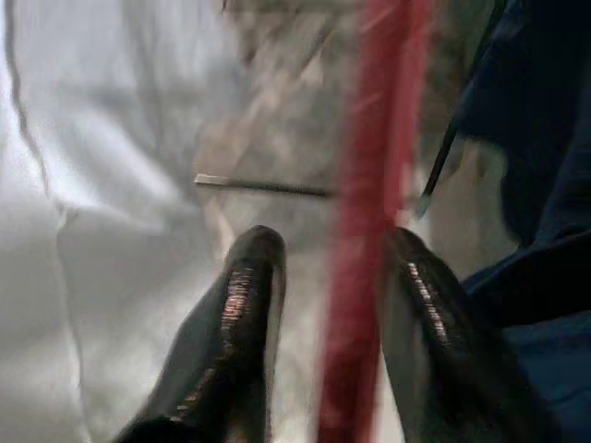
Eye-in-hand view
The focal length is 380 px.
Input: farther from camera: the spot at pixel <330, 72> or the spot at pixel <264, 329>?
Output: the spot at pixel <330, 72>
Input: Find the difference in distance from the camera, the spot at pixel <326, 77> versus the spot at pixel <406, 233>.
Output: approx. 81.2 cm
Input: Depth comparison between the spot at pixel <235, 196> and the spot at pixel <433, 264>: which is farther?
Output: the spot at pixel <235, 196>
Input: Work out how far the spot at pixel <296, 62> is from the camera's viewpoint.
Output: approx. 93.8 cm
